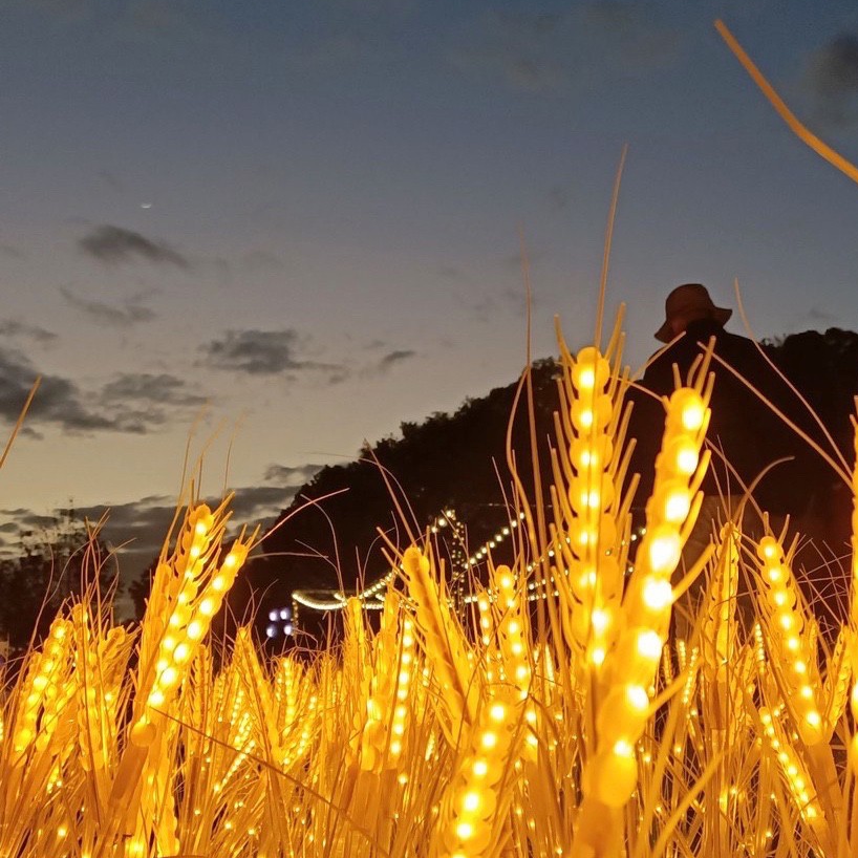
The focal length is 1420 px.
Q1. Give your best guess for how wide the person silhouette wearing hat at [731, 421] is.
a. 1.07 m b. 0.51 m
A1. b

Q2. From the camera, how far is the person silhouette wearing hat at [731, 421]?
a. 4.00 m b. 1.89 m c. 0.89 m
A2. a

